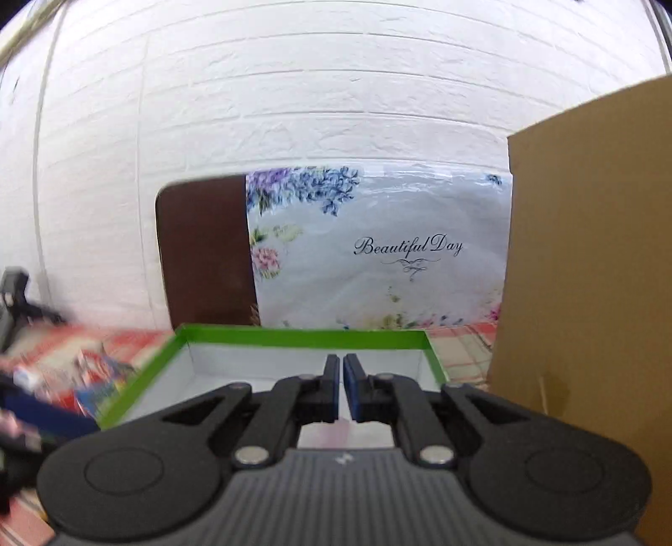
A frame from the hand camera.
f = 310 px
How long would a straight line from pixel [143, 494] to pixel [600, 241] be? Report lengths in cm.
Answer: about 20.8 centimetres
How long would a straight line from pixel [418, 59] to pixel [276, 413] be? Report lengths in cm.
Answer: about 51.4 centimetres
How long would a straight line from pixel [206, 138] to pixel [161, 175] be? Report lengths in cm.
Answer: about 9.6 centimetres
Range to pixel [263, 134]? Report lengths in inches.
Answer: about 16.1 inches
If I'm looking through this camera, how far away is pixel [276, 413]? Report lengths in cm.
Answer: about 7.3 centimetres
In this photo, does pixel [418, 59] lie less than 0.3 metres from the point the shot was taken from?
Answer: no
